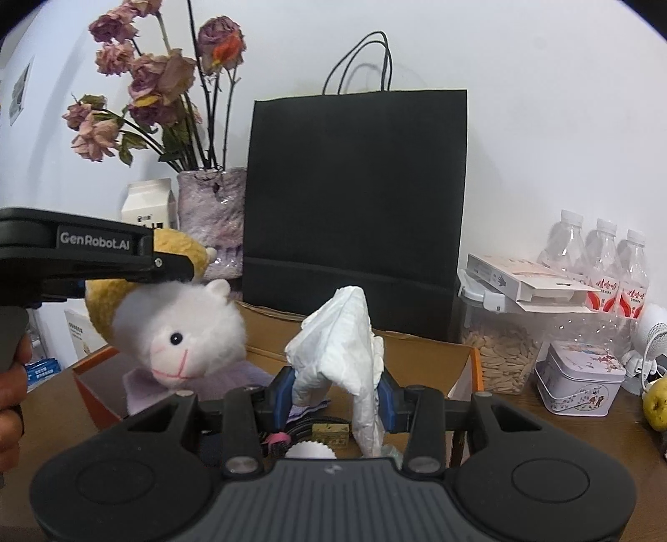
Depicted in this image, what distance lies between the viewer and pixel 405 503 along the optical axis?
0.147 feet

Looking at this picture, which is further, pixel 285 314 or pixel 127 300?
pixel 285 314

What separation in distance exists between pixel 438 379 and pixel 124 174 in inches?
28.96

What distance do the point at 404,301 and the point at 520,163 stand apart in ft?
0.82

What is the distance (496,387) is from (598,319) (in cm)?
17.9

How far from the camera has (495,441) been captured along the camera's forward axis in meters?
0.06

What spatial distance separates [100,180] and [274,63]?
54.4 centimetres

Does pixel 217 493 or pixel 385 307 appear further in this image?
pixel 385 307

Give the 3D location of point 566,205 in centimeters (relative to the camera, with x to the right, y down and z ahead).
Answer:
(31.4, -12.9, 32.0)

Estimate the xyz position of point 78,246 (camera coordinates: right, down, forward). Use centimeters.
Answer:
(-10.1, -2.1, 8.9)

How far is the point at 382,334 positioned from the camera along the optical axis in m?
0.32

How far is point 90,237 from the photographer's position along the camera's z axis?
0.09 meters

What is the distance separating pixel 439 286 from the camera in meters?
0.30

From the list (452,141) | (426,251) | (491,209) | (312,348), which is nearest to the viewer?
(312,348)

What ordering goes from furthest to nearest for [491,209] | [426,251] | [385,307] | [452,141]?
[491,209], [385,307], [426,251], [452,141]

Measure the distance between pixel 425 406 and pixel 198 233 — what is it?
14.26 inches

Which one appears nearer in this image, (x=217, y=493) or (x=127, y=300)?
(x=217, y=493)

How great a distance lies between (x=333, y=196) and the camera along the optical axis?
1.033 ft

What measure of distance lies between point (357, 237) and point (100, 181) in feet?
2.33

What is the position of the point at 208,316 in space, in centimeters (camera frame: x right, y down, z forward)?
(-6.6, 0.8, 15.0)

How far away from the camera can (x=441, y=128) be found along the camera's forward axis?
0.806 ft

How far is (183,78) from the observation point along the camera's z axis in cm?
24.7

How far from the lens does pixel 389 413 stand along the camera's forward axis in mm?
97
